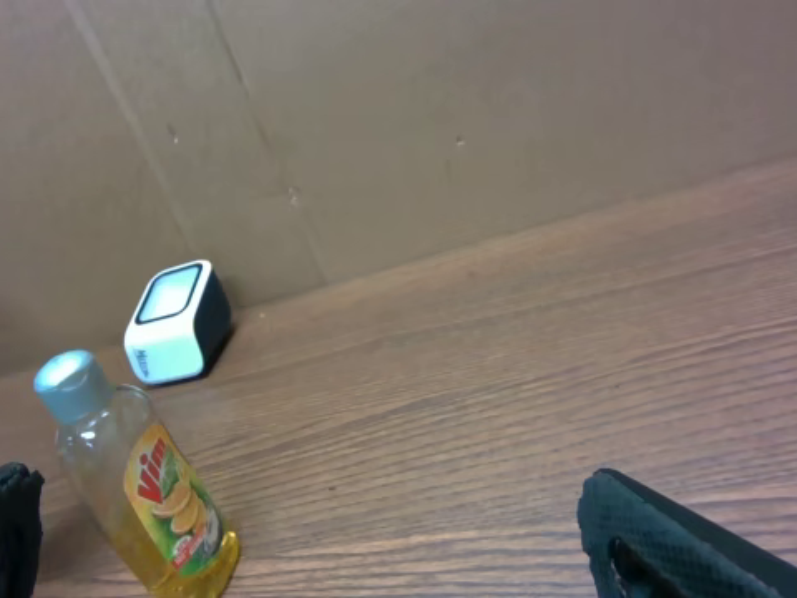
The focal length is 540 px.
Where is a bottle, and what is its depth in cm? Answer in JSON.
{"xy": [138, 487], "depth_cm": 28.0}
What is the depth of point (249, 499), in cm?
37.9
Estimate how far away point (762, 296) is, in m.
0.366
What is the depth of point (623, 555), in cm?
8.2
